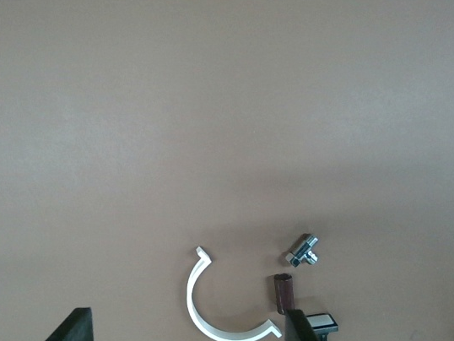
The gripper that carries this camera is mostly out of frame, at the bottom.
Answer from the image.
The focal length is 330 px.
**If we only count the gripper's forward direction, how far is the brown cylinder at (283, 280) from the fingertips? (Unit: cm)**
35.1 cm

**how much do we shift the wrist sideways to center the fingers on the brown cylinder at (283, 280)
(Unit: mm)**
127 mm right

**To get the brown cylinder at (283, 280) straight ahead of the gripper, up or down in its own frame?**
down

